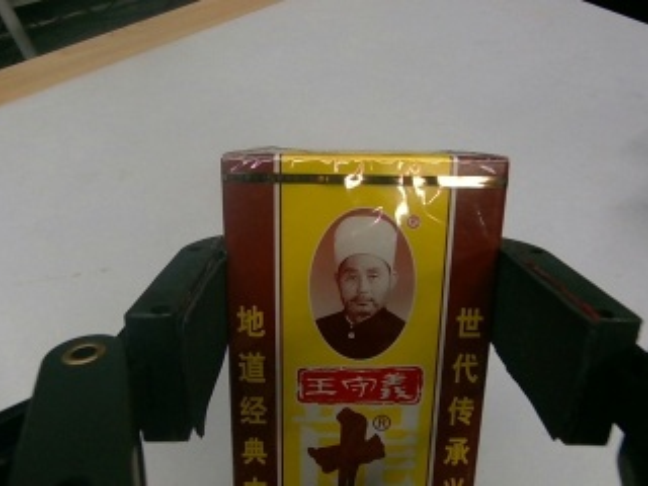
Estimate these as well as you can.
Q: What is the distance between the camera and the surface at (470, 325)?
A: ~91 mm
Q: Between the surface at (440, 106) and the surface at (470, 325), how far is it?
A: ~245 mm
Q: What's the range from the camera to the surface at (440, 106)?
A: ~303 mm
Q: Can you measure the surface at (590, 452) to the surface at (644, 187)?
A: ~165 mm
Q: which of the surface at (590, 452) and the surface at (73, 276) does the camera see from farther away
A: the surface at (73, 276)
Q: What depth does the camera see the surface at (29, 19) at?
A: ~1382 mm
